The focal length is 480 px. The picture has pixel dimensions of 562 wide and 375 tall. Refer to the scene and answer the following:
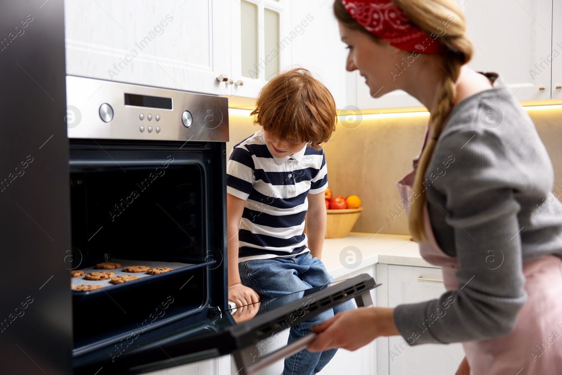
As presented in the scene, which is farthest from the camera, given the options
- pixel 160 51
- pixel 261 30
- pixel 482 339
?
pixel 261 30

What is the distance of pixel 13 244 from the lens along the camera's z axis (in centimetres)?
71

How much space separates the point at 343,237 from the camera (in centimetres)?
225

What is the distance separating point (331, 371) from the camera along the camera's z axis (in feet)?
5.23

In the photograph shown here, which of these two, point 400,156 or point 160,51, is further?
point 400,156

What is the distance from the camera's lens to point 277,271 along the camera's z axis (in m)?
1.27

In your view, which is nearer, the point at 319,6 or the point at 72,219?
the point at 72,219

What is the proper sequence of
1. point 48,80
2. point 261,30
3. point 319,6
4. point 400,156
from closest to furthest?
point 48,80
point 261,30
point 319,6
point 400,156

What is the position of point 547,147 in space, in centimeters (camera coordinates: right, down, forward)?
(113, -17, 202)

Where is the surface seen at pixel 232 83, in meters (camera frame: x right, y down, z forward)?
(-0.13, -0.28, 1.29)

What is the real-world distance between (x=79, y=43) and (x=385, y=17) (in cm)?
52

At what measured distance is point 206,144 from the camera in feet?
3.39

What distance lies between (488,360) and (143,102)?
28.3 inches

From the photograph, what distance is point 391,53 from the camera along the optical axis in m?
0.66

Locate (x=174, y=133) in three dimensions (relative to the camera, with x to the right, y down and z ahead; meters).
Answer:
(-0.21, -0.11, 0.94)

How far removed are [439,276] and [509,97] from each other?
49.8 inches

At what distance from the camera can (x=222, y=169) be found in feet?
3.49

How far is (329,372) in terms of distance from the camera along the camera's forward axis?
158 cm

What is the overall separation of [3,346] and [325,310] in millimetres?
471

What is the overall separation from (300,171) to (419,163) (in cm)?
79

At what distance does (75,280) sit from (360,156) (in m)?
1.74

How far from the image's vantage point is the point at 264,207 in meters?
1.37

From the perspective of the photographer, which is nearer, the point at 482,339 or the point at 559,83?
the point at 482,339
